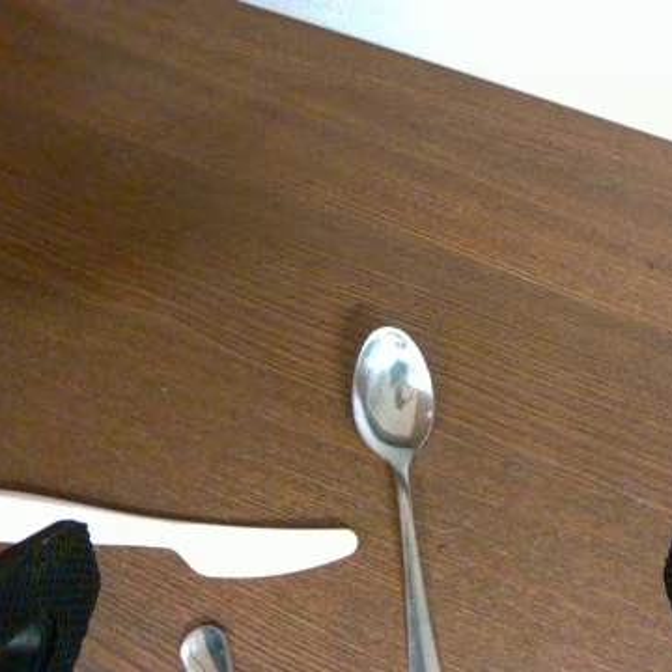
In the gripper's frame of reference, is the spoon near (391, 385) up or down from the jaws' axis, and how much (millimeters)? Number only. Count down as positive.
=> 79
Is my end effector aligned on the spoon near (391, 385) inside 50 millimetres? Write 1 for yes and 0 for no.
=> 0
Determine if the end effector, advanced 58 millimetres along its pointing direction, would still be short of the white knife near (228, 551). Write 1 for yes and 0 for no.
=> 1
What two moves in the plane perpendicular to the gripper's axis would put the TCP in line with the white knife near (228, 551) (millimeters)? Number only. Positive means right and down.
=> -72, 137
